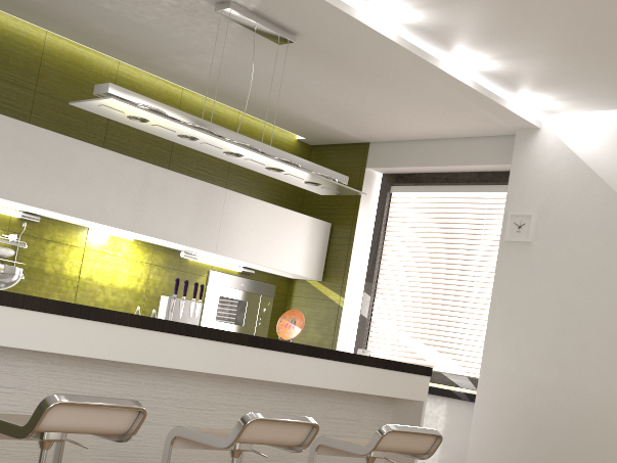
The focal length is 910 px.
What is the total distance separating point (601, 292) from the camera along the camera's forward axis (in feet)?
16.7

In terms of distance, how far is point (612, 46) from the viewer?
437 cm

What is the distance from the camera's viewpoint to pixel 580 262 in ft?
17.1

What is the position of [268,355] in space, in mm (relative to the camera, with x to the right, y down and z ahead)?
(-184, 572, 4160)

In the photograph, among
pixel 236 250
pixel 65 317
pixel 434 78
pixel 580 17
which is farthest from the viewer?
pixel 236 250

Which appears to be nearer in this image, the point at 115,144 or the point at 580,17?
the point at 580,17

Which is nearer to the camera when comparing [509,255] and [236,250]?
[509,255]

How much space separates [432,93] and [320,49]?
79 centimetres

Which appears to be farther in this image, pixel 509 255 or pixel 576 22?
pixel 509 255

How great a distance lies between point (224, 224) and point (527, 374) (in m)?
2.12

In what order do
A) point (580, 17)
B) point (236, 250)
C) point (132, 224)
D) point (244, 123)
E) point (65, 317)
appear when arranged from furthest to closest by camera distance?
point (244, 123)
point (236, 250)
point (132, 224)
point (580, 17)
point (65, 317)

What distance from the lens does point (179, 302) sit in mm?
5891

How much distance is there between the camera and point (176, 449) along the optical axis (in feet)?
13.2

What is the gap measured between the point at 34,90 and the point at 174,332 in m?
2.21

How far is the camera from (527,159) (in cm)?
559

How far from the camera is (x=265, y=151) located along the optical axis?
450cm

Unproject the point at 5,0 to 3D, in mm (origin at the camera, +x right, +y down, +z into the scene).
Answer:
(-1604, -1222, 4822)

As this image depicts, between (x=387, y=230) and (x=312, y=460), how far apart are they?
2793 millimetres

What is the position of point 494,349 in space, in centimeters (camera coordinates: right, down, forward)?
(112, 71, 546)

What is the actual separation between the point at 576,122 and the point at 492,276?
1.12 m

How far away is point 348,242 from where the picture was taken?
21.5 ft

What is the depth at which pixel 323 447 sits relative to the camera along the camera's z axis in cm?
412

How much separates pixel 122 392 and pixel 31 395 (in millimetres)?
435
